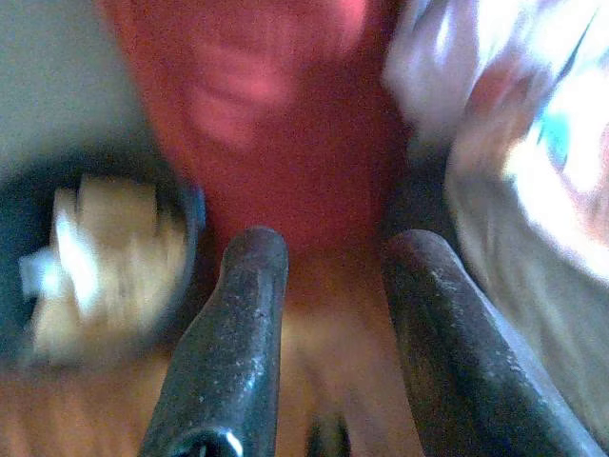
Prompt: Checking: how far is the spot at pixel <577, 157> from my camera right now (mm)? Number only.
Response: 335

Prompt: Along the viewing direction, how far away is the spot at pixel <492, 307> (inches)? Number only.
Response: 2.7

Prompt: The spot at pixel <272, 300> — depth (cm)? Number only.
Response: 7.3

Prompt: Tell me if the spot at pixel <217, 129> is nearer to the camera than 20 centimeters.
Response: Nope.

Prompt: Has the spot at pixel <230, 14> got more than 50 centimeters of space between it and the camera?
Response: Nope.

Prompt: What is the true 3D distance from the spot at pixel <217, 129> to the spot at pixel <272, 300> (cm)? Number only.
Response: 40.7

